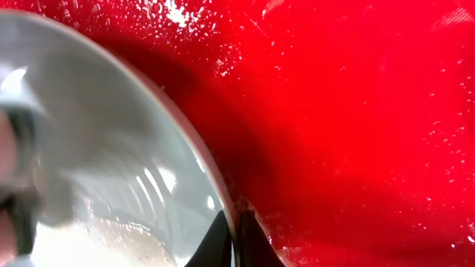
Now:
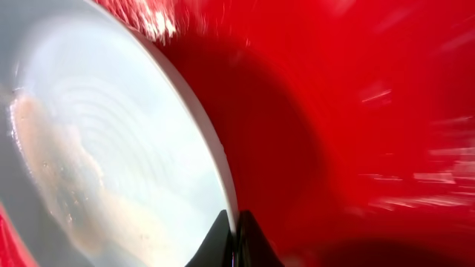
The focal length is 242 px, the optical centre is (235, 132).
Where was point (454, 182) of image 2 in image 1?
out of view
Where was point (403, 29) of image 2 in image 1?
out of view
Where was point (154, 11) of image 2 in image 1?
out of view
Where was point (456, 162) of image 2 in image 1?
out of view
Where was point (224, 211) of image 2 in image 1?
on the gripper
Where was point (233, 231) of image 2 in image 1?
on the gripper
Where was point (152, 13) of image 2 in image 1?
out of view
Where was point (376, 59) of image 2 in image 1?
out of view
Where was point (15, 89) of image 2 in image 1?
out of view
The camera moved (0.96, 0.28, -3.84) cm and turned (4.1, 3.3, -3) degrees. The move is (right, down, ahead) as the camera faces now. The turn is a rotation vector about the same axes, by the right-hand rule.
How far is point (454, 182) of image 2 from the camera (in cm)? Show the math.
Match in image 1: out of view, so can't triangulate
Depth ≈ 9.7 cm
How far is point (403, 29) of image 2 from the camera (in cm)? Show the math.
Match in image 1: out of view, so can't triangulate
Depth ≈ 9.2 cm
